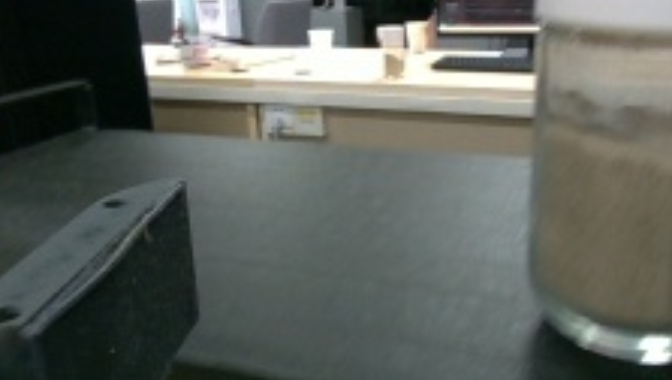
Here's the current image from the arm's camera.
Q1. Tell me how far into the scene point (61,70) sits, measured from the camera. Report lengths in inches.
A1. It's about 51.9 in away.

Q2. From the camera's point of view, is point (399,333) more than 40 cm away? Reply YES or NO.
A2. NO

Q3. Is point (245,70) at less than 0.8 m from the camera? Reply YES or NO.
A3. NO

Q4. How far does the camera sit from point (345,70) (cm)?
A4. Somewhere near 174.3 cm.

